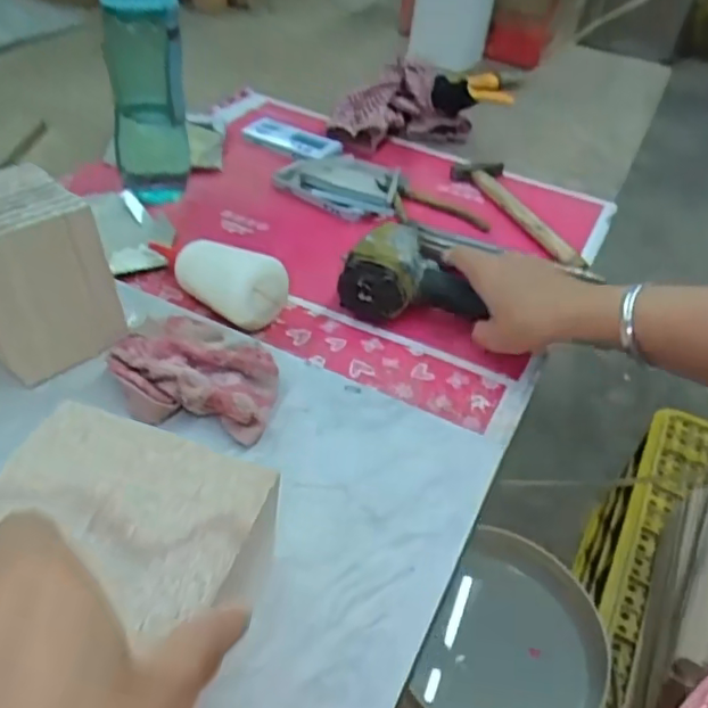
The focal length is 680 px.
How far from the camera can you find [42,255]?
465 millimetres

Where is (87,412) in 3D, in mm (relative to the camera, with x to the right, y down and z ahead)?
(-144, 32, 365)

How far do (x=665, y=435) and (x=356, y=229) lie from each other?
0.667 metres

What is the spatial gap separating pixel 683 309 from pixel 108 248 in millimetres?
523

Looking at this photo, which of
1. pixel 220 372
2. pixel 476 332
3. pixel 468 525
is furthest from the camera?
pixel 476 332

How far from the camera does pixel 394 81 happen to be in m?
0.992

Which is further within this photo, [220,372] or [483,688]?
[483,688]

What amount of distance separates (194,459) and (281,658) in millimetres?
118

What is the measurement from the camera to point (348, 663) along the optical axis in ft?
1.202

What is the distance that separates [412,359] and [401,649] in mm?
265

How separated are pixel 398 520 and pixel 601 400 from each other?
1437 millimetres

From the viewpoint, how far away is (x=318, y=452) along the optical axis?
47.5 cm

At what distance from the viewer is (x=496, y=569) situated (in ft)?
2.658

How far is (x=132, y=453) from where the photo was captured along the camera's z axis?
34.3 cm

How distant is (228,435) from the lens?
471mm

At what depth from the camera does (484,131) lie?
974 millimetres

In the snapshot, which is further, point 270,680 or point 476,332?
point 476,332

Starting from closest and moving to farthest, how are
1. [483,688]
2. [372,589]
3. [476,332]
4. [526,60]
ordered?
1. [372,589]
2. [476,332]
3. [483,688]
4. [526,60]

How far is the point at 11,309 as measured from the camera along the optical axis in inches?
18.64

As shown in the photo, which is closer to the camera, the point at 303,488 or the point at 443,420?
the point at 303,488

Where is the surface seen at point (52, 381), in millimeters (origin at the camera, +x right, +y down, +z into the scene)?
(-217, 20, 487)

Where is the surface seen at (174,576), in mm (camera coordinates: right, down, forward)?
(-78, 97, 296)

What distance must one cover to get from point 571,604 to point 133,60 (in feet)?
2.526
